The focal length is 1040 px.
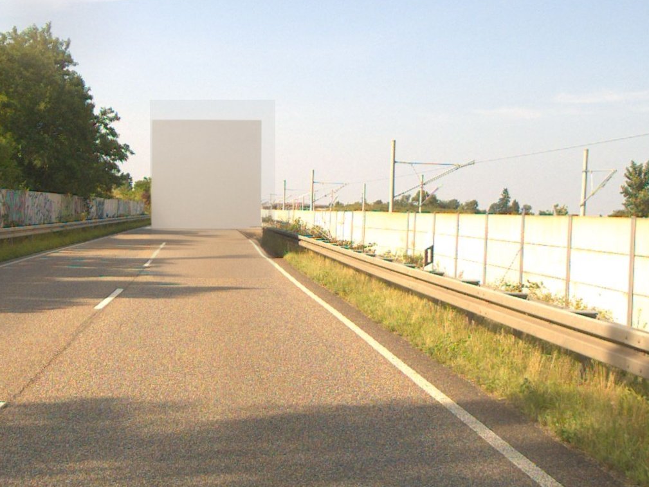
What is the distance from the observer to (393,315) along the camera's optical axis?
14548mm

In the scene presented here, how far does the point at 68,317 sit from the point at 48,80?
49920mm

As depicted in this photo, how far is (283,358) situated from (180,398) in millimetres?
2542

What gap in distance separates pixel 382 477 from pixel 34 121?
179ft

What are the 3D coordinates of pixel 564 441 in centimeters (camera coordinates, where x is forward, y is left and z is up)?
(723, -161, -127)

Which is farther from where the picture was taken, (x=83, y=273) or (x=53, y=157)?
(x=53, y=157)

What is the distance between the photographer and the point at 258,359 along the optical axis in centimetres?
1069

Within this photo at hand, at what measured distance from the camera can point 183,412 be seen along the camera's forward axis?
25.9 feet

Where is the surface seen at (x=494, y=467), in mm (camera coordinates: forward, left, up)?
(6410, -1019, -1281)

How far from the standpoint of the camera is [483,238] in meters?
45.0

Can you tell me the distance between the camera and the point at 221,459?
21.3 ft

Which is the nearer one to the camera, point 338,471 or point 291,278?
point 338,471

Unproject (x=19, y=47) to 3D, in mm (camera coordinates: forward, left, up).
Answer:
(58082, 17488, 10706)

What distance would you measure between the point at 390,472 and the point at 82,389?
346 centimetres

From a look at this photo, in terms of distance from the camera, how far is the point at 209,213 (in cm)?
3164

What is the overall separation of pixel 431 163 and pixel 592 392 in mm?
60711

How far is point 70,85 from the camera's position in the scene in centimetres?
6725

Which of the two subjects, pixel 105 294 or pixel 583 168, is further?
pixel 583 168

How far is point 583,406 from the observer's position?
800cm

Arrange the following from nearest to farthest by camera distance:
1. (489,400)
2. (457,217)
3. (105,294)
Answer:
(489,400)
(105,294)
(457,217)

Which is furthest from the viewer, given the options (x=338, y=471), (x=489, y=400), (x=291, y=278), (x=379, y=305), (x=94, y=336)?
(x=291, y=278)

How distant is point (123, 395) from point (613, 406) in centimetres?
385

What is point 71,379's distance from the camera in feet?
30.5
